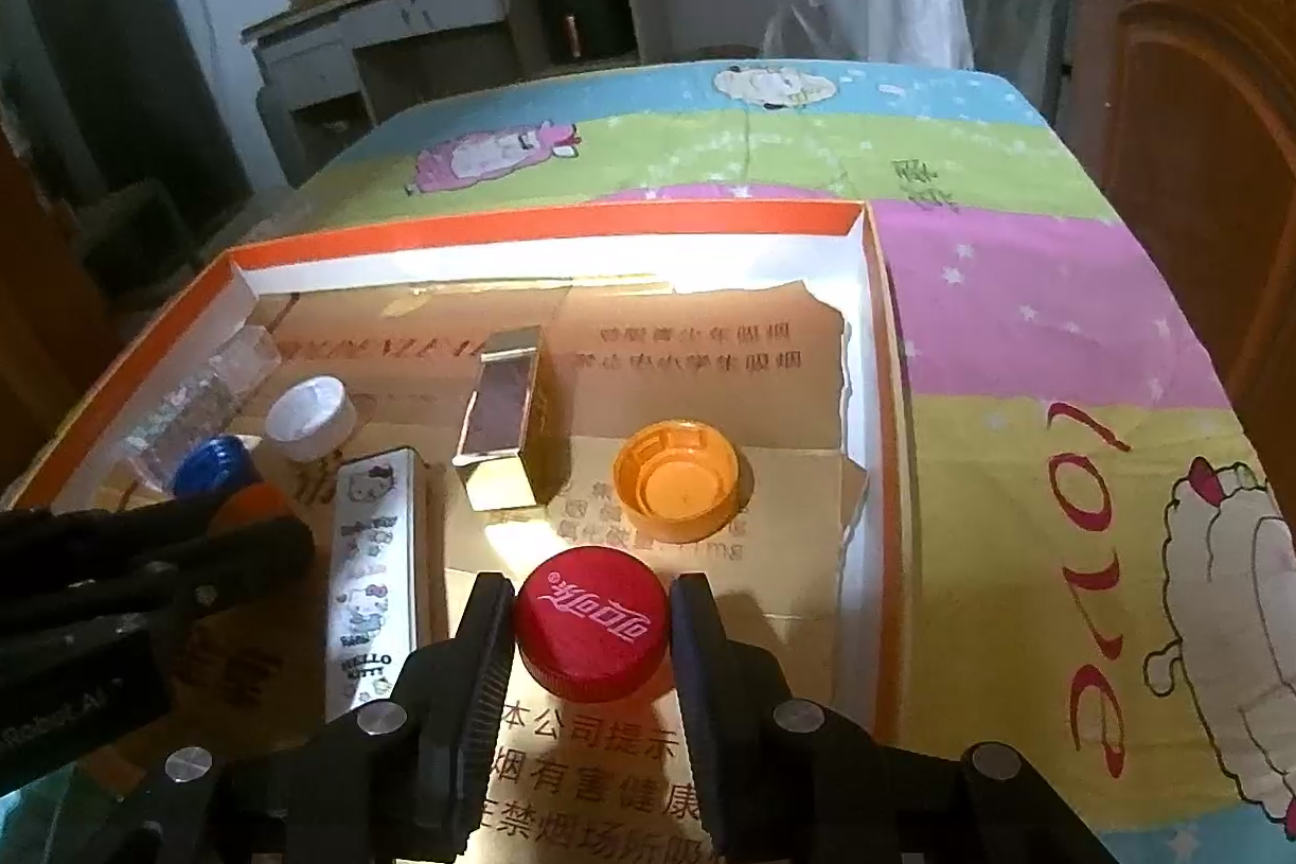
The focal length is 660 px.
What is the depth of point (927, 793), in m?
0.062
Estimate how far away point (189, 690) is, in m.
0.150
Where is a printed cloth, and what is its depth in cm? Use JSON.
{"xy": [1086, 376], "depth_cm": 16.9}
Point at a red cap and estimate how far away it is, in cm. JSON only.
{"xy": [593, 628], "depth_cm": 11.4}
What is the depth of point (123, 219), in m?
1.219
